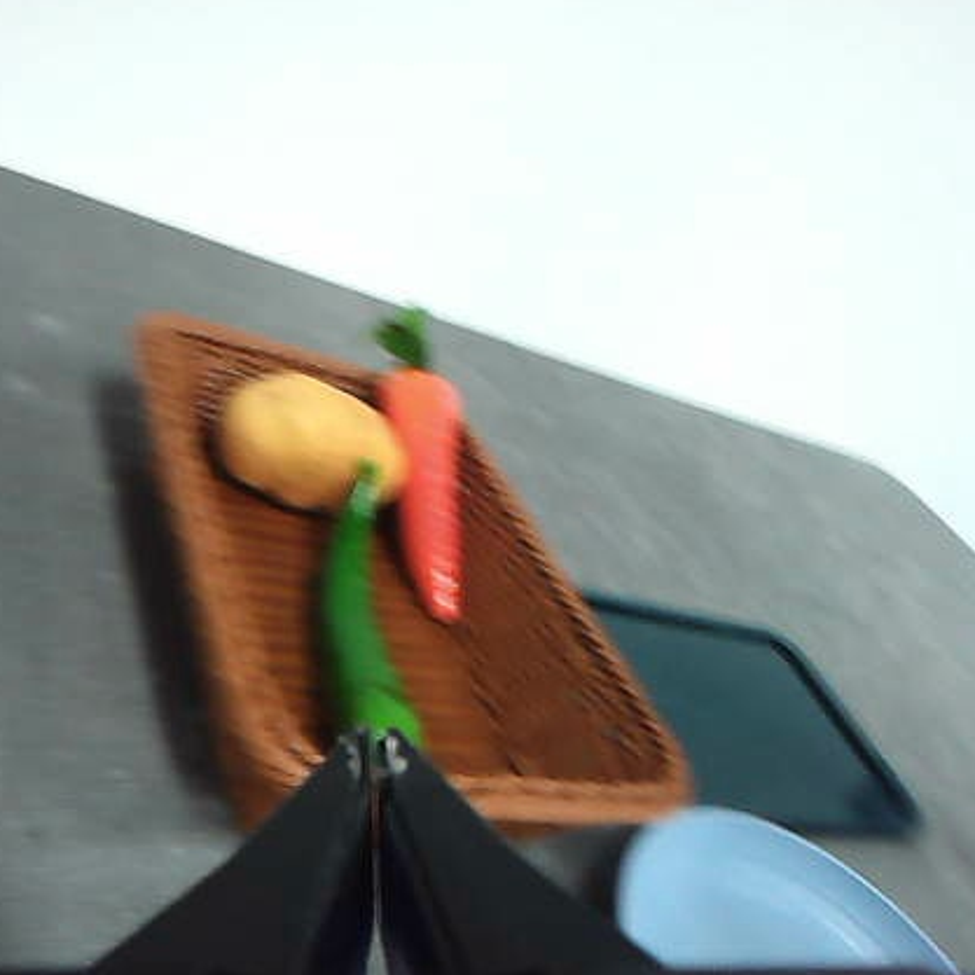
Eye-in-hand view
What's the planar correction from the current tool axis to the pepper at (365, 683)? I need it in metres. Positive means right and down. -0.004, 0.119
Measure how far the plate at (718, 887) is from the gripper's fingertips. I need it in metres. 0.392
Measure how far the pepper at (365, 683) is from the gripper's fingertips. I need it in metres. 0.276
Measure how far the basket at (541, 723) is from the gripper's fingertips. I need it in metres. 0.342
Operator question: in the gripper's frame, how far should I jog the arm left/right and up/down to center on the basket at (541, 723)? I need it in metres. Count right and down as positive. 0.072, 0.161
